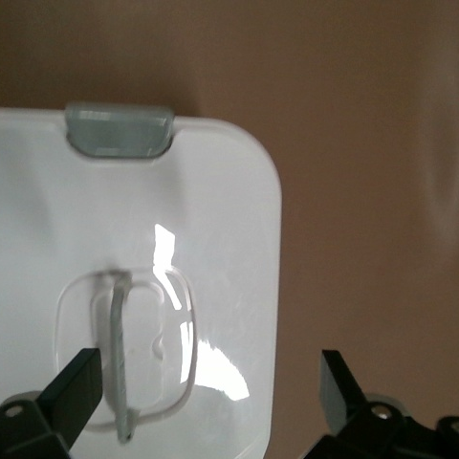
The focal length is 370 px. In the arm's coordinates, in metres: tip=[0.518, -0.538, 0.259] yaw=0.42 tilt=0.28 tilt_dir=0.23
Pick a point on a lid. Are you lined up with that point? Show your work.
Lid: at (22, 209)
Spot straight below the gripper: (162, 260)
Offset right in the picture ≈ -0.099 m
Offset up in the picture ≈ 0.068 m
Picture right, in the arm's axes = (cos(yaw), sin(yaw)) = (cos(0.42), sin(0.42)) = (0.913, 0.408)
Picture up, in the arm's axes = (-sin(yaw), cos(yaw)) = (-0.408, 0.913)
Move = offset right · picture right + offset up · picture up = -0.099 · (0.913, 0.408) + 0.068 · (-0.408, 0.913) = (-0.118, 0.022) m
Goal = tip + move = (0.518, -0.538) + (-0.118, 0.022) = (0.400, -0.516) m
Length of the move = √((-0.118)² + 0.022²) = 0.120 m
Lined up (within 0.02 m)? 0.120 ≥ 0.02, so no
